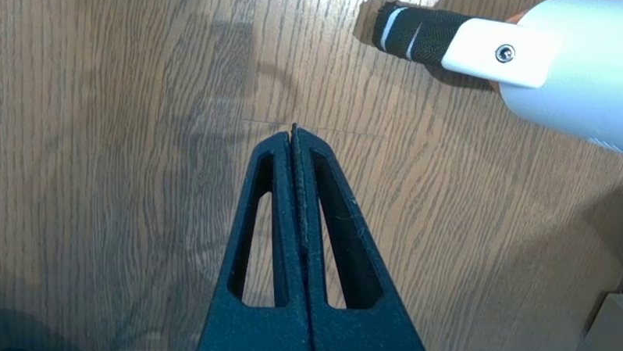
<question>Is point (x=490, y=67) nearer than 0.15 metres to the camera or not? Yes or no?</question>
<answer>No</answer>
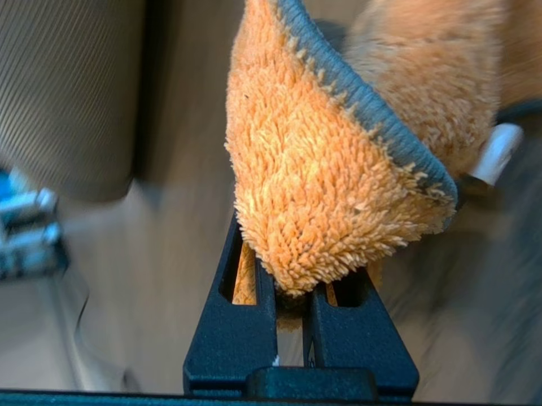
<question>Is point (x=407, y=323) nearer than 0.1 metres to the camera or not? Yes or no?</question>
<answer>No</answer>
